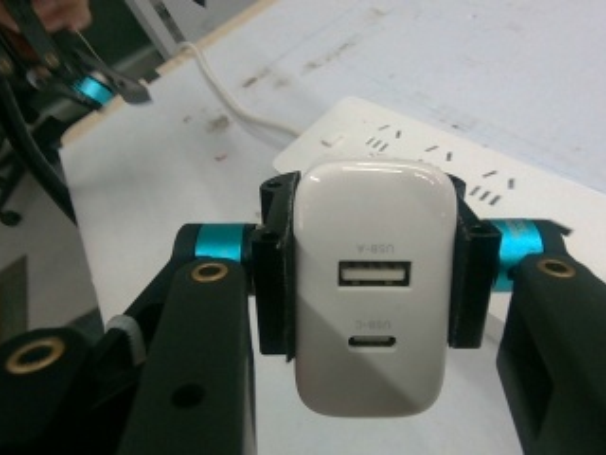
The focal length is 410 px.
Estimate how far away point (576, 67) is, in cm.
29.8
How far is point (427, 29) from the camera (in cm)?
38.8
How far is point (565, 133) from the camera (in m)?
0.268
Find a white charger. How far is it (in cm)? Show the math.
Location: (374, 213)
Endpoints: (375, 162), (375, 416)
Span in the image = 416 - 162 = 254 px
True span ~ 6.1 cm
Distance from the camera = focal length * true span / span in the image = 410 * 6.1 / 254 = 9.8 cm
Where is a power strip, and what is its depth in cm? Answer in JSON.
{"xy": [360, 129], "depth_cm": 28.9}
